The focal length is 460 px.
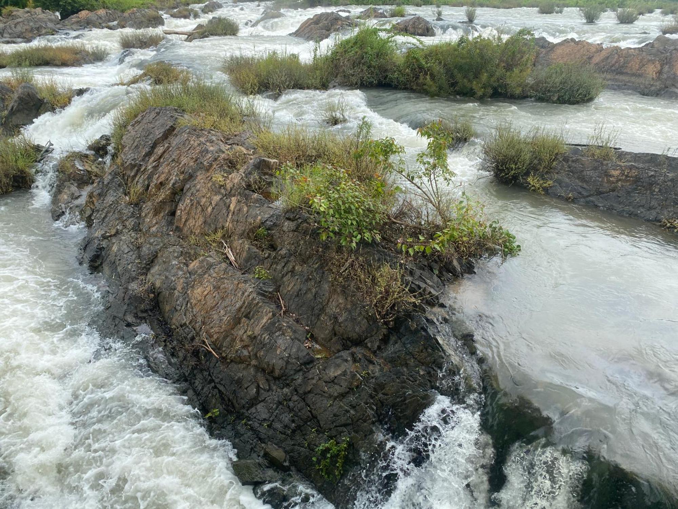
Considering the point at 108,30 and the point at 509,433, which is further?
the point at 108,30

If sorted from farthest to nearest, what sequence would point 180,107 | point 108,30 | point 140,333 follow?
point 108,30, point 180,107, point 140,333

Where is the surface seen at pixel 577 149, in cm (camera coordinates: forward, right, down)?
(891, 462, -204)

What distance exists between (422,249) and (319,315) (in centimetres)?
144

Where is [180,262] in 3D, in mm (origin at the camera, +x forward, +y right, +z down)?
(6359, -2192, 115)

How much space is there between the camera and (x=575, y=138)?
32.7ft

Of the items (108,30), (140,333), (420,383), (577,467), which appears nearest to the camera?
(577,467)

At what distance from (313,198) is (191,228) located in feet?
8.04

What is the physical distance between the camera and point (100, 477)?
4484 millimetres

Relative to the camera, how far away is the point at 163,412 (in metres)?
5.07

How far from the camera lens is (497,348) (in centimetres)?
491

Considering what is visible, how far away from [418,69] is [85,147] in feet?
31.6

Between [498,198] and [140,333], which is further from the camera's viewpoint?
[498,198]

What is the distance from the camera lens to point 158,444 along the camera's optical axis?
187 inches

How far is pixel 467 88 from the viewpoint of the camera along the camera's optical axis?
13438 mm

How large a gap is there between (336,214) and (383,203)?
976mm

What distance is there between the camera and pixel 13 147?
10266mm

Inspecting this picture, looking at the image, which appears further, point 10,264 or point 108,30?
point 108,30

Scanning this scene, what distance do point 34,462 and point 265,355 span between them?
2.47 meters

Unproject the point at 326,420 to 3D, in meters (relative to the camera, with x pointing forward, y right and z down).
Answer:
(4.48, -0.12, 1.62)

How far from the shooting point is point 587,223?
7551 millimetres

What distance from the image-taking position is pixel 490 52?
1333 cm

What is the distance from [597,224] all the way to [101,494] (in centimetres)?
774
